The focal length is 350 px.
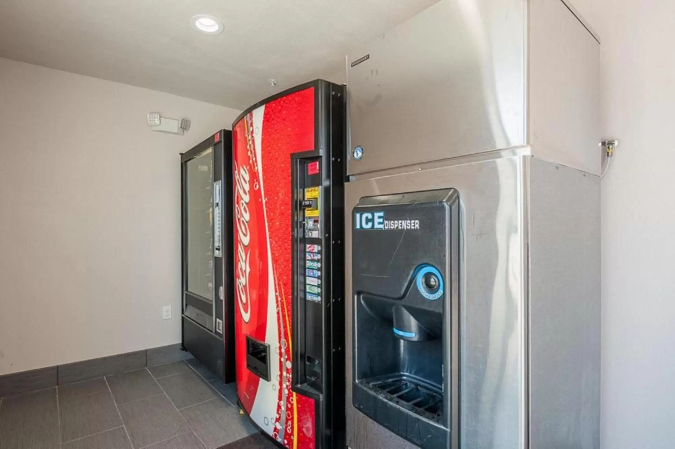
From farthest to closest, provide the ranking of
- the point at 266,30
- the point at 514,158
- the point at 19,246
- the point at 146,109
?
the point at 146,109 → the point at 19,246 → the point at 266,30 → the point at 514,158

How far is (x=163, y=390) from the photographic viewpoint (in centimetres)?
255

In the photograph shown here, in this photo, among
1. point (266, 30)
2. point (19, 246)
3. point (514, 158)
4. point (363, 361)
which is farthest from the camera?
point (19, 246)

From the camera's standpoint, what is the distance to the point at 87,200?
9.04 feet

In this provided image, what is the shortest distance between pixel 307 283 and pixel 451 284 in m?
0.77

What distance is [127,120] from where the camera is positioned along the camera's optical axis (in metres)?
2.92

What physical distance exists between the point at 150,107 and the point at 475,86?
297 centimetres

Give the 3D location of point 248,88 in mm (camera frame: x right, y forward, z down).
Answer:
(-753, 2961, -1160)

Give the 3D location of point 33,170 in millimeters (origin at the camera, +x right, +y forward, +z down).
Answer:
(-2229, 2551, -398)

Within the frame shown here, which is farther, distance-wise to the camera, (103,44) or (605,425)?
(103,44)

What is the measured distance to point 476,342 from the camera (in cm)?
90

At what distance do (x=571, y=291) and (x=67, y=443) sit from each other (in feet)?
8.45

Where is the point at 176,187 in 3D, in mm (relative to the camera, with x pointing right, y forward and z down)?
(-1469, 3188, -337)

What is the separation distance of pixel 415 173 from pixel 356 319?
52 cm

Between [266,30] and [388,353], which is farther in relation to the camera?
[266,30]

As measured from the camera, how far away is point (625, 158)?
4.24 ft

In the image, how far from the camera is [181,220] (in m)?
3.18

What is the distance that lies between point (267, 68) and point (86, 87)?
1.47 meters

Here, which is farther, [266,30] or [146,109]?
[146,109]

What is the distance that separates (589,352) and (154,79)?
3241mm

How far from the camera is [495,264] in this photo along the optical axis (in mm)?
867

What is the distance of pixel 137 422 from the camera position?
213 centimetres

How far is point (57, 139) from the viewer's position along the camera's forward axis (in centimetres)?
264
